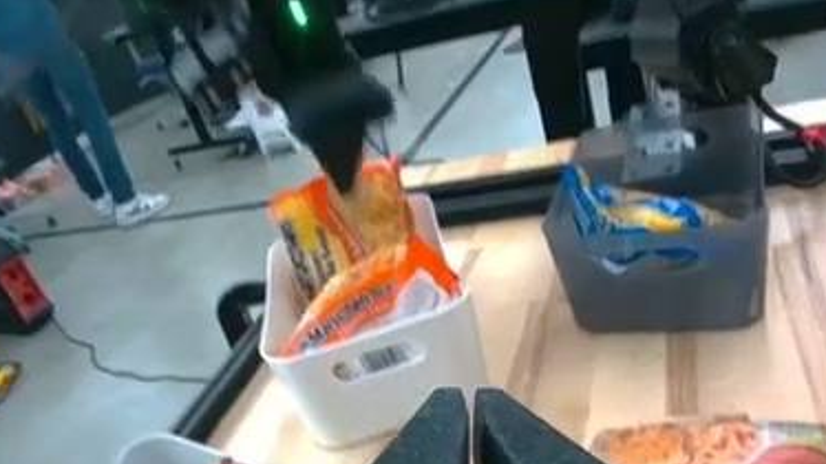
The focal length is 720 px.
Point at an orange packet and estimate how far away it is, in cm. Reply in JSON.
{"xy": [400, 283], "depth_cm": 44.9}
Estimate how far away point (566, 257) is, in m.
0.463
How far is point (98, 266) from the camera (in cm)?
347.4
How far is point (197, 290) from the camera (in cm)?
290.8
